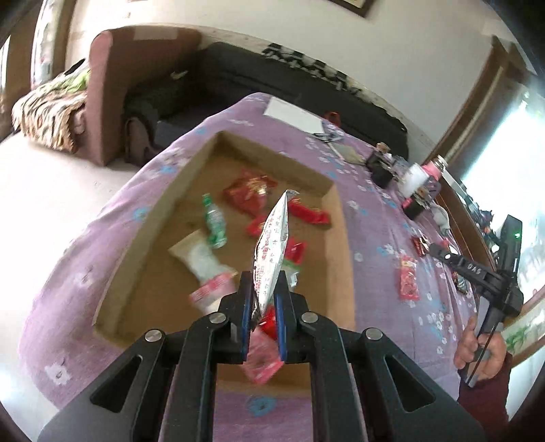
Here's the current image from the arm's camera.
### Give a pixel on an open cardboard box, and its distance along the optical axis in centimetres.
(191,177), 24.0 cm

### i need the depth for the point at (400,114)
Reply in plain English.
136.7 cm from the camera.

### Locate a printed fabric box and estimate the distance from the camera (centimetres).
There isn't a printed fabric box in this view.

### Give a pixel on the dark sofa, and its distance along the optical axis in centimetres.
(272,85), 126.0 cm

